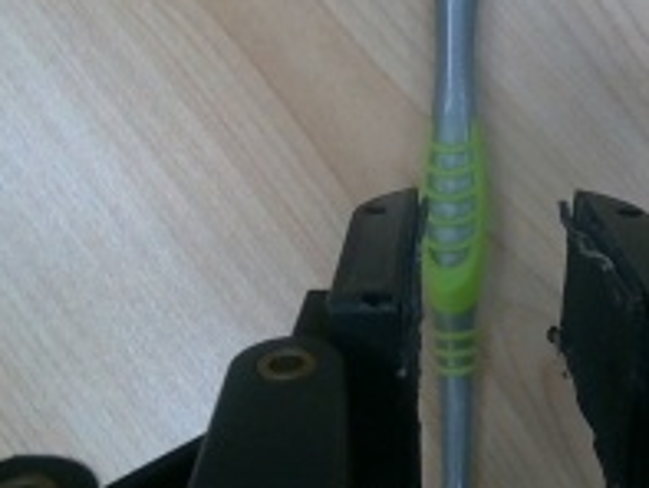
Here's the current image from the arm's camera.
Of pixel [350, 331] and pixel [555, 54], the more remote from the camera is pixel [555, 54].
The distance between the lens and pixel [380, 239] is 4 in.
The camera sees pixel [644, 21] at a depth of 6 in.
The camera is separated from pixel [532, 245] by 6 in.
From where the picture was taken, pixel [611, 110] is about 6 in away.
